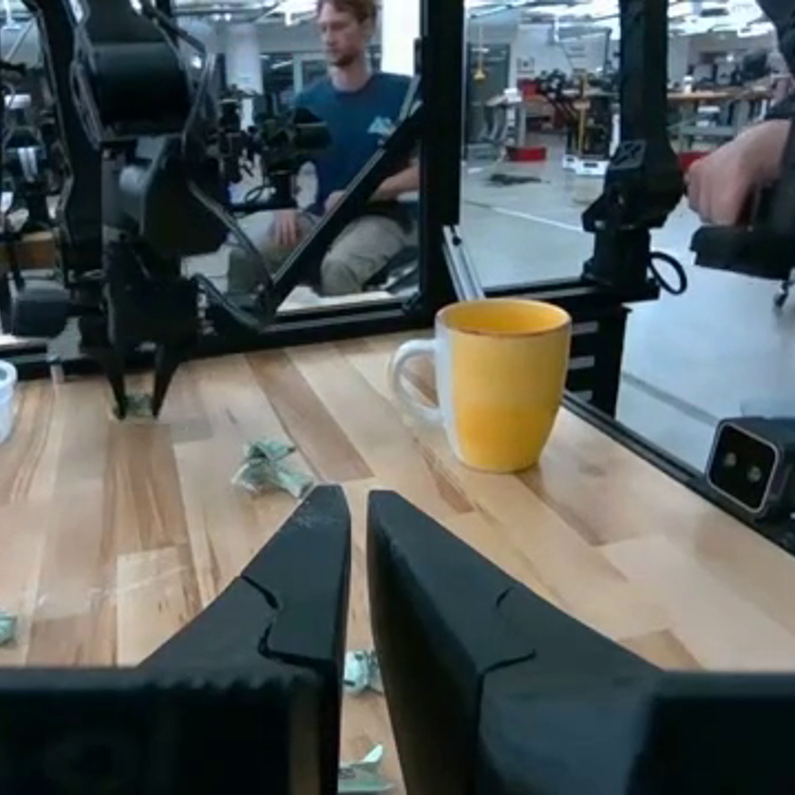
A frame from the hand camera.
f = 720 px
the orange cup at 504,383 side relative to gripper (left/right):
right
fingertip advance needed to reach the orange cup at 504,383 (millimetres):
337
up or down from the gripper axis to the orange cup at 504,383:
down
